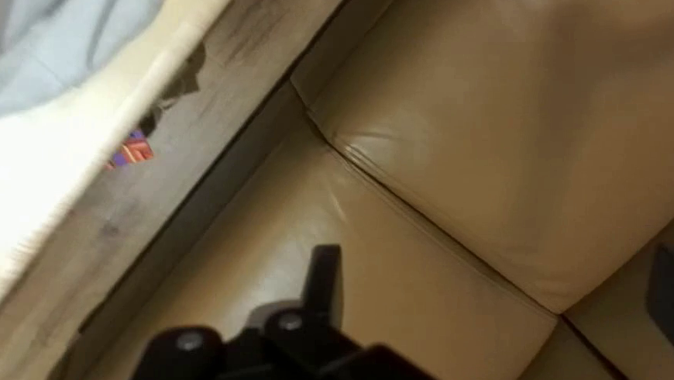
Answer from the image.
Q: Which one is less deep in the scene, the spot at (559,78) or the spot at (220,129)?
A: spot at (559,78)
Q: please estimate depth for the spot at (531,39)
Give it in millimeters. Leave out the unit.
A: 607
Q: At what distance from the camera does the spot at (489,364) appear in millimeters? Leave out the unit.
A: 807
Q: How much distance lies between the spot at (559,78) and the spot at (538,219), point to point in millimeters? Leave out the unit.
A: 181
